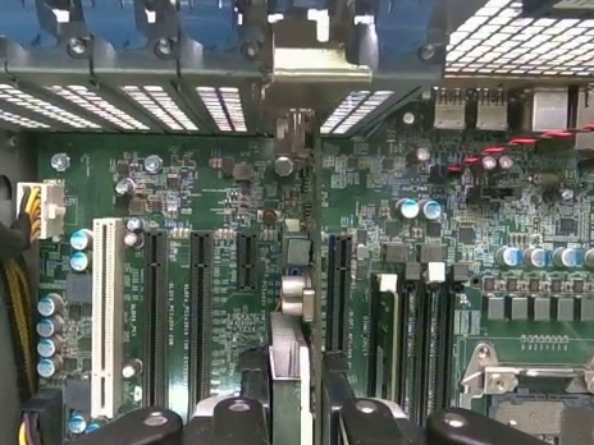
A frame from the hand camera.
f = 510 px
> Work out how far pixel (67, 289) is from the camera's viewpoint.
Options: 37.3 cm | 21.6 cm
21.6 cm
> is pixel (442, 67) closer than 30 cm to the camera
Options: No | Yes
Yes
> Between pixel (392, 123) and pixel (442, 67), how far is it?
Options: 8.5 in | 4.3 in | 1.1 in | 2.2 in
4.3 in
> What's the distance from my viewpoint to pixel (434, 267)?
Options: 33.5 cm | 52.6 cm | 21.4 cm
21.4 cm
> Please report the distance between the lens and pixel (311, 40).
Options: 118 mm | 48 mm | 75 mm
118 mm
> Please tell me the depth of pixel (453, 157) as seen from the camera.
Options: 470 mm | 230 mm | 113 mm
230 mm
